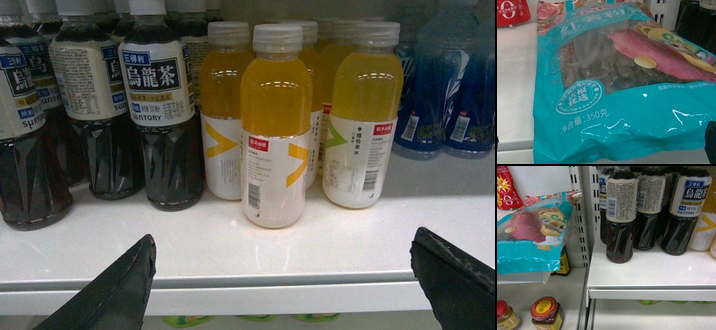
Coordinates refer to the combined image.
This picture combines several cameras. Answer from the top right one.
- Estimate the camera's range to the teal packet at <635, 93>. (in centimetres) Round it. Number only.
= 20
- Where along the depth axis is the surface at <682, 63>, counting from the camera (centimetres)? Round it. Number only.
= 25
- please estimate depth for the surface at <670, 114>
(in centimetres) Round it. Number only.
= 19
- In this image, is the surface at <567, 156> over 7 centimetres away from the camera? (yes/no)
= yes
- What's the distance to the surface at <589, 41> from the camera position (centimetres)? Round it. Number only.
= 29
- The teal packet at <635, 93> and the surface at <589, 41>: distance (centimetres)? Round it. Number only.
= 12
